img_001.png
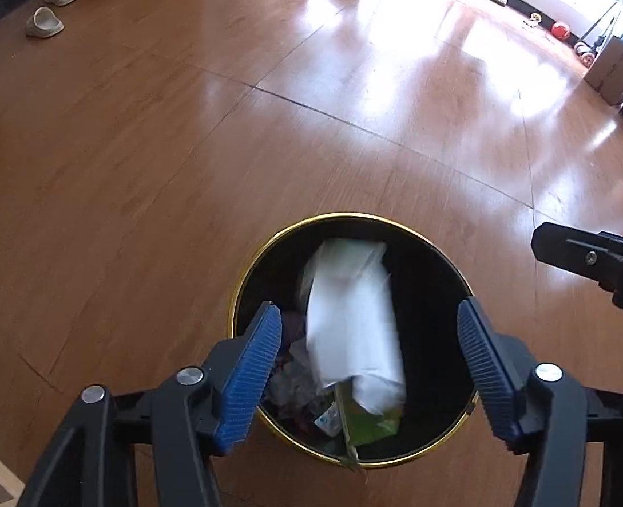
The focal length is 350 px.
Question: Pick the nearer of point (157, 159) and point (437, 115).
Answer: Point (157, 159).

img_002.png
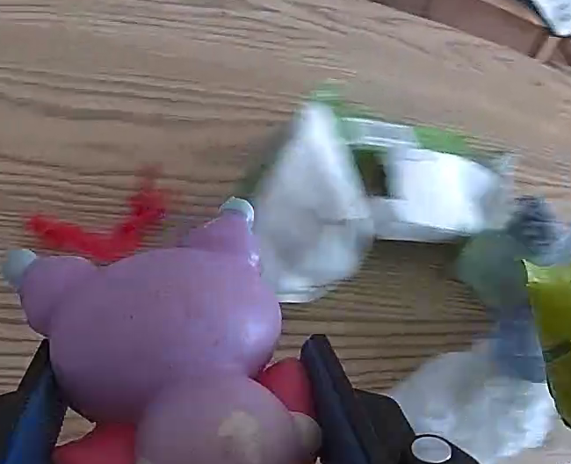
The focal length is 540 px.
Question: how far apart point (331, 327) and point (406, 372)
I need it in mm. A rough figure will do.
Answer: 42 mm.

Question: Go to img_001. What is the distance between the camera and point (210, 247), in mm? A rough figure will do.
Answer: 591 mm.

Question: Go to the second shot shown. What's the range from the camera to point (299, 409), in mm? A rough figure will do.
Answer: 102 mm.

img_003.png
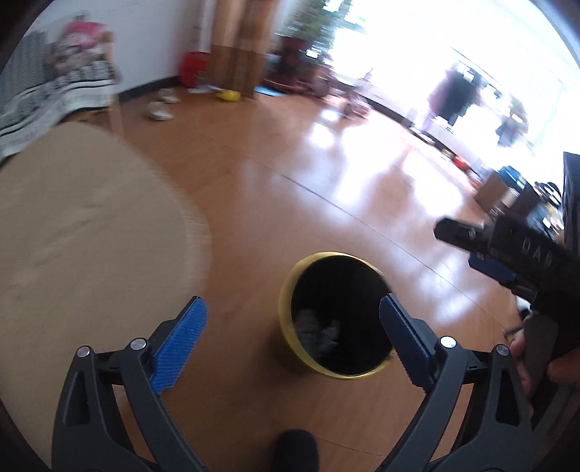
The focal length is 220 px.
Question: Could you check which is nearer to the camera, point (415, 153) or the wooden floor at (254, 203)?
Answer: The wooden floor at (254, 203).

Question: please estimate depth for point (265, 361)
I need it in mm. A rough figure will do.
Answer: 496 mm.

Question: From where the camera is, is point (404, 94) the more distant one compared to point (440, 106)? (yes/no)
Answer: Yes.

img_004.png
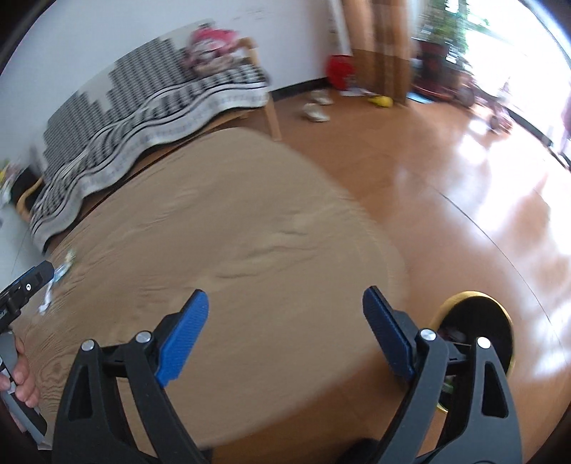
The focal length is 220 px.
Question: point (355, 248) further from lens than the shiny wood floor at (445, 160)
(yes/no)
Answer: No.

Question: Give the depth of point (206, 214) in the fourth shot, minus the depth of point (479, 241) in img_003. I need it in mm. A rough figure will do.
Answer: 180 mm.

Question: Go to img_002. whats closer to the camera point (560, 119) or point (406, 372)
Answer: Point (406, 372).

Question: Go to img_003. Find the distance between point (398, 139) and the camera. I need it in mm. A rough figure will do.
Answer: 1901 mm.

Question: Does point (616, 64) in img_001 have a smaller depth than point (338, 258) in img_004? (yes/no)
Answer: No.

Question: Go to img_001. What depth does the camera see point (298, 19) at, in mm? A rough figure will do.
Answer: 1058 mm.

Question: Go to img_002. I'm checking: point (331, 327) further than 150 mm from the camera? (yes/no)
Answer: Yes.

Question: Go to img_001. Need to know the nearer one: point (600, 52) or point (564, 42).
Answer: Point (600, 52).

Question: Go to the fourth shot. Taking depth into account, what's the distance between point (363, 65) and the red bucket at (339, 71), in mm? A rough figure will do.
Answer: 267 mm.

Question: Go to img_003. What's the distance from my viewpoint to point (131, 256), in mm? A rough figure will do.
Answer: 137 mm.

